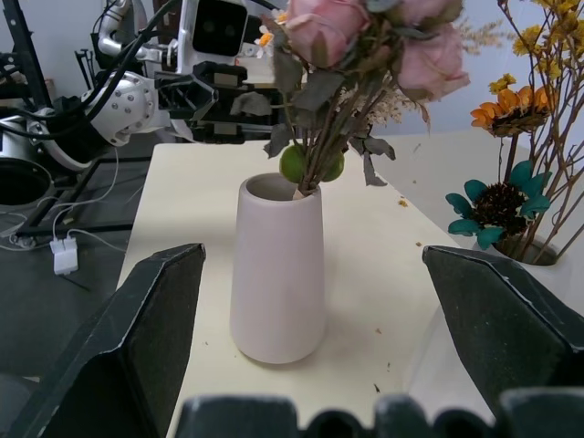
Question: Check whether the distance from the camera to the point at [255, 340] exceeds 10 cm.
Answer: Yes.

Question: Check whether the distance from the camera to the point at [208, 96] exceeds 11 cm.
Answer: Yes.

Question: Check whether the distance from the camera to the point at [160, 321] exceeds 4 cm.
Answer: Yes.

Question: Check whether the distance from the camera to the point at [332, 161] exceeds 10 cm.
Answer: Yes.

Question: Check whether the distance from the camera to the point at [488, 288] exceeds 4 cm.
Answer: Yes.

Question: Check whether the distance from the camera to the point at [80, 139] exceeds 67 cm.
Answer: No.

